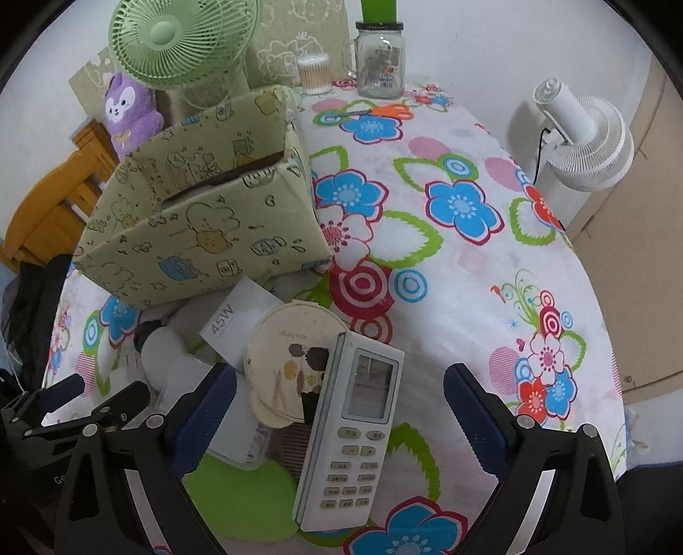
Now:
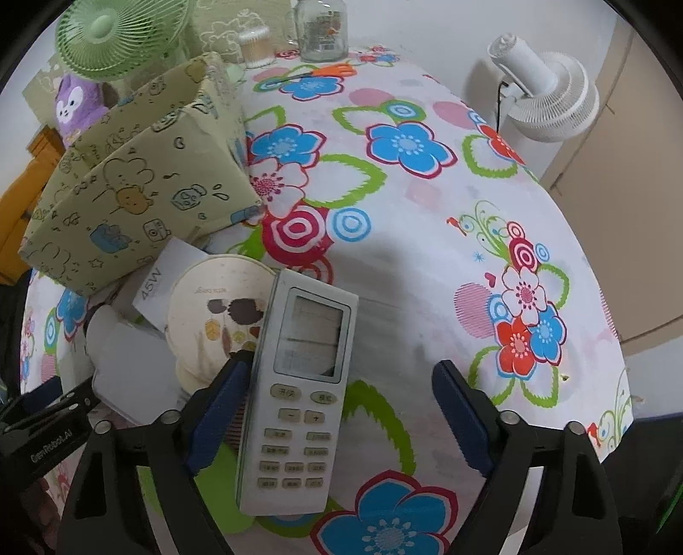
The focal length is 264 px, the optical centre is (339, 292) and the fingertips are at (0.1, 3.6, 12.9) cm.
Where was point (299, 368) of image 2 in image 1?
[360, 413]
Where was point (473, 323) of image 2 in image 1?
[501, 381]
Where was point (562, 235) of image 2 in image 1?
[586, 303]
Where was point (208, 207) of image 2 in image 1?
[284, 256]
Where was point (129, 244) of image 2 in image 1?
[198, 276]
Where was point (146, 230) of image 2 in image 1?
[218, 267]
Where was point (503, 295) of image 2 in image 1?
[528, 358]
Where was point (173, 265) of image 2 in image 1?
[245, 305]
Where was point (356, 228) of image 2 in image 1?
[414, 290]
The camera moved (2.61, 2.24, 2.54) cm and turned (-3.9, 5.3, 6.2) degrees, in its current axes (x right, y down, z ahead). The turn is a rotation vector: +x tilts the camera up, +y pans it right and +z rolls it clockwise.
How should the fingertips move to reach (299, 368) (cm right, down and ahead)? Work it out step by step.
Same point in image 1: (360, 413)
Lens distortion: too large to triangulate
Depth ≈ 11.2 cm
Right of the camera ≈ -1.8 cm
Down from the camera ≈ 3.4 cm
From the fingertips = (right, down, depth) - fingertips = (-1.8, 3.4, 11.2) - (0.1, 3.6, 12.9) = (-1.9, -0.2, -1.7) cm
Would the fingertips close on that exact spot? yes
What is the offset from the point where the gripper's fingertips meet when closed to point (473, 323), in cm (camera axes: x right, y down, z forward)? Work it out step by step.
Same point in image 1: (501, 381)
Lens distortion: too large to triangulate
Depth ≈ 14.3 cm
Right of the camera ≈ 8.0 cm
Down from the camera ≈ 1.9 cm
From the fingertips = (right, down, depth) - fingertips = (8.0, 1.9, 14.3) - (0.1, 3.6, 12.9) = (7.9, -1.7, 1.4) cm
Would the fingertips close on that exact spot? no
